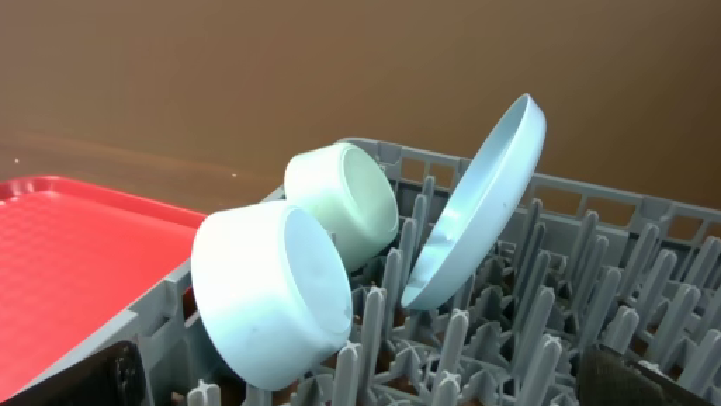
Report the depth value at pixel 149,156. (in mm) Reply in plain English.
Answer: 670 millimetres from the camera.
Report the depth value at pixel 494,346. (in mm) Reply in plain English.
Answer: 355 millimetres from the camera.
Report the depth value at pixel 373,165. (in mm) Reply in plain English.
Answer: 425 millimetres from the camera.
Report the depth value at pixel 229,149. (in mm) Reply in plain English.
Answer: 660 millimetres from the camera.
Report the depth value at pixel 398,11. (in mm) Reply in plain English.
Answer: 547 millimetres from the camera.
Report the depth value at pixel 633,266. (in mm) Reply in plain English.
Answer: 456 millimetres from the camera.
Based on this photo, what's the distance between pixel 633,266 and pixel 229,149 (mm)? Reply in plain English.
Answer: Straight line: 526 millimetres.
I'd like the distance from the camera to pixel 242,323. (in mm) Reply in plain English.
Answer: Depth: 238 millimetres.
